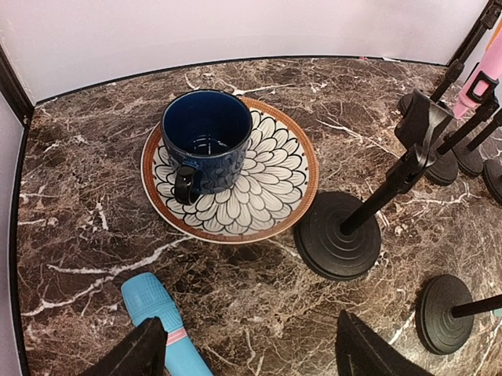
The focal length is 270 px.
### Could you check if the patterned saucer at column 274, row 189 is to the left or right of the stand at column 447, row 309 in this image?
Left

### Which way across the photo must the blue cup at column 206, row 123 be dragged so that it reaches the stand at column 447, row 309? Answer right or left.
Right

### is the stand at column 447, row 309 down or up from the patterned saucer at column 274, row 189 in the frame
Down

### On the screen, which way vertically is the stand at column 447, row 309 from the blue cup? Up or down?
Down

